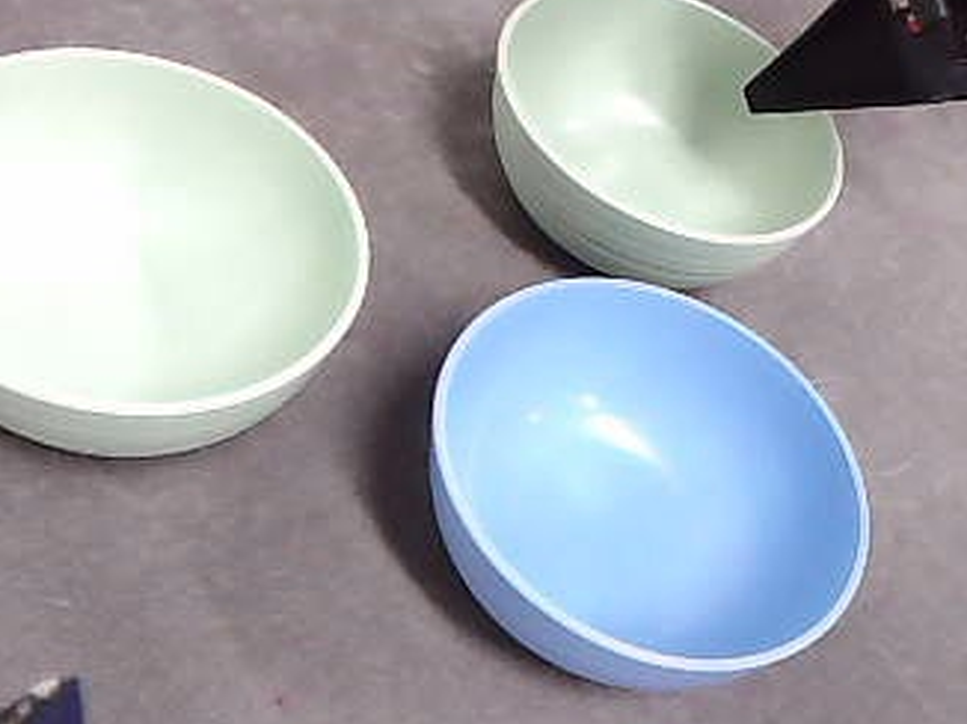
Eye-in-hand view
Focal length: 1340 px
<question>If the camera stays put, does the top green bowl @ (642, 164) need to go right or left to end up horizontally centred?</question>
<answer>Left.</answer>
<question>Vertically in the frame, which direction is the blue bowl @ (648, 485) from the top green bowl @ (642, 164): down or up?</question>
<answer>Down.</answer>
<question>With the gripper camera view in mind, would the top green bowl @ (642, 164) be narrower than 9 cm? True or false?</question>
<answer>False.</answer>
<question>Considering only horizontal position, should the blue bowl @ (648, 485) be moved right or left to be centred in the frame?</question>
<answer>Left.</answer>
